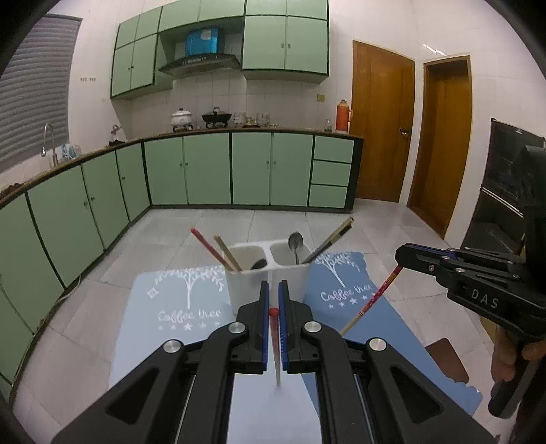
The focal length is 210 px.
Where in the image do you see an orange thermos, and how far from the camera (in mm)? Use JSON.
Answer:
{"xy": [342, 116], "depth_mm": 1681}

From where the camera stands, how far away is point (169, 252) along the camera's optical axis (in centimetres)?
138.8

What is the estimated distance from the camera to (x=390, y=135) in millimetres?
2086

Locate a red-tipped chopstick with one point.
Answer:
(275, 341)

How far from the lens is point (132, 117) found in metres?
1.957

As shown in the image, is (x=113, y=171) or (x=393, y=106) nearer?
(x=113, y=171)

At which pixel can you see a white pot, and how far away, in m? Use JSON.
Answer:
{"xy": [180, 117], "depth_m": 1.749}

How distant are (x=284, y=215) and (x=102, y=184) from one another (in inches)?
64.52

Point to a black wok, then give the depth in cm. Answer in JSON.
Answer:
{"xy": [216, 117], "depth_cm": 176.4}

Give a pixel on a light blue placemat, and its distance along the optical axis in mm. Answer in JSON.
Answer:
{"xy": [170, 307], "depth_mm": 378}

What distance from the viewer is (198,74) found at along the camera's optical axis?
5.807 ft

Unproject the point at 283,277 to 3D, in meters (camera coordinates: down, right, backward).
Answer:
(0.076, 0.017, -0.343)

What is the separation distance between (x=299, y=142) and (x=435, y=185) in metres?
1.804

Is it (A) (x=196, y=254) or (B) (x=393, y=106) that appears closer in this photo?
(A) (x=196, y=254)

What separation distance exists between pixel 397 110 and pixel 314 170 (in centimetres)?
147.7

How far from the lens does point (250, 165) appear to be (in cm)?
182.3

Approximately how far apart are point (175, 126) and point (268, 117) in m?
0.976

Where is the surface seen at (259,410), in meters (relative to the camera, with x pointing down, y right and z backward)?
(0.256, -0.020, -0.221)

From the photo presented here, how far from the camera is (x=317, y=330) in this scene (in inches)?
2.97

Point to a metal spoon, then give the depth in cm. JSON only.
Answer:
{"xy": [296, 243], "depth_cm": 38.4}

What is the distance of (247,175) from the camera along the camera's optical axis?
187.1 cm

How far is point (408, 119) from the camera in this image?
1951mm

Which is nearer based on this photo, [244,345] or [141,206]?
[244,345]
